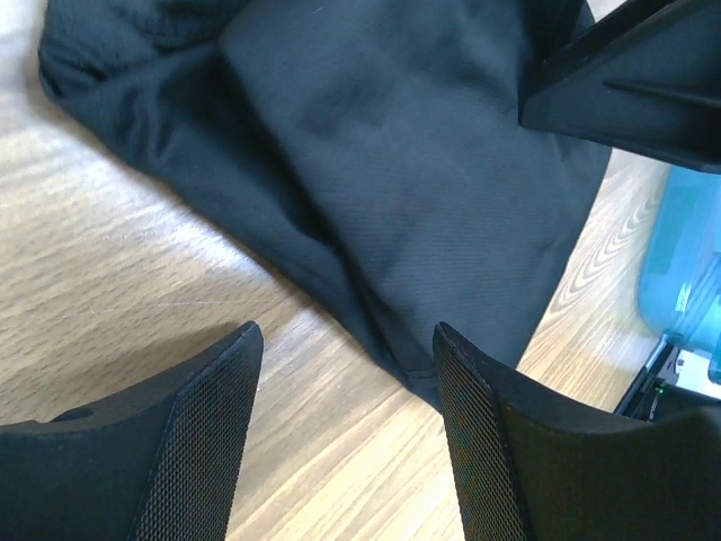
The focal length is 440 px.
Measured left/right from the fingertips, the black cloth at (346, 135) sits 0.1 centimeters right.
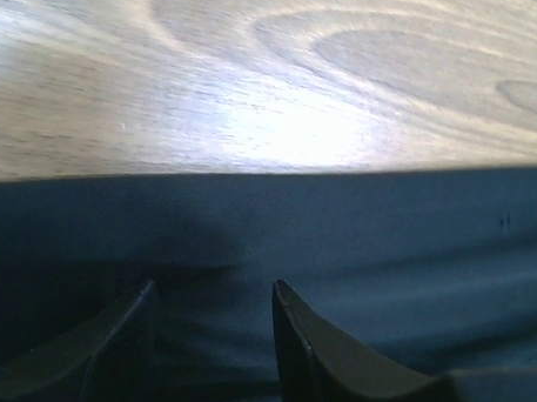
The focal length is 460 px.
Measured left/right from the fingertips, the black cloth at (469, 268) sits 11.7 centimeters right.
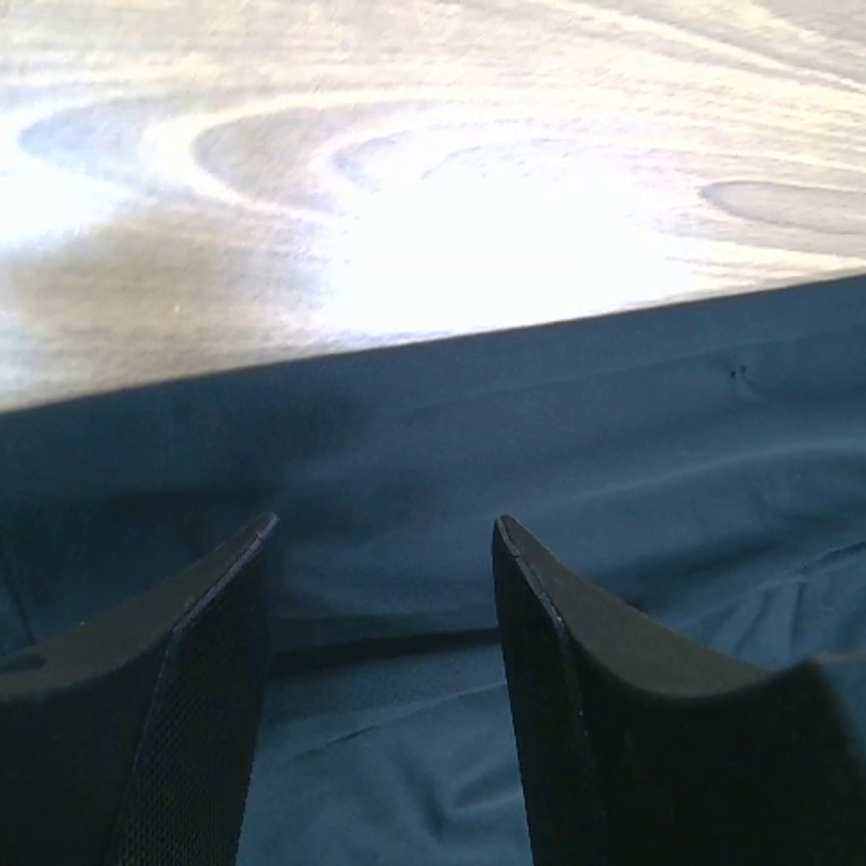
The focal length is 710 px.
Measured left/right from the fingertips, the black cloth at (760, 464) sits 13.1 centimeters right.
